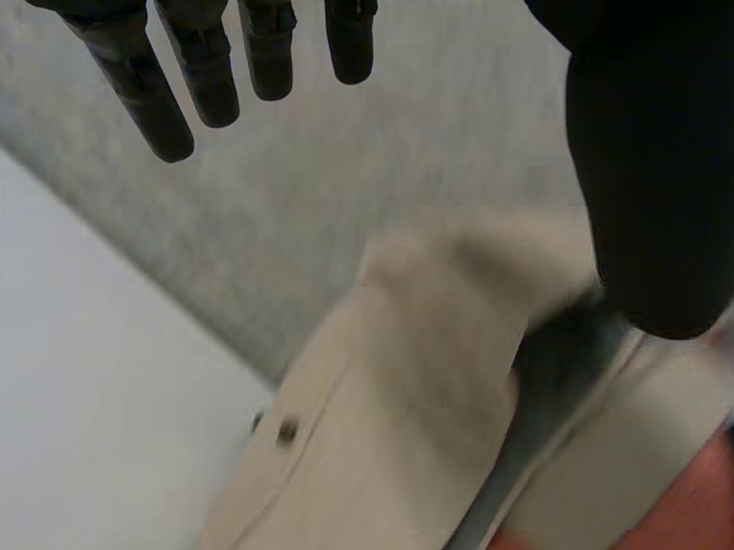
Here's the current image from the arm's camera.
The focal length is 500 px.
distance camera pixel (76, 439)
Give it in m. Format: JSON
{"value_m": 0.414}
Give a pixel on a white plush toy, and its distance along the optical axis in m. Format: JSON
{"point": null, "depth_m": null}
What's the distance from my viewpoint to the beige garment at (391, 433) (m)? Format: JSON
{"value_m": 0.227}
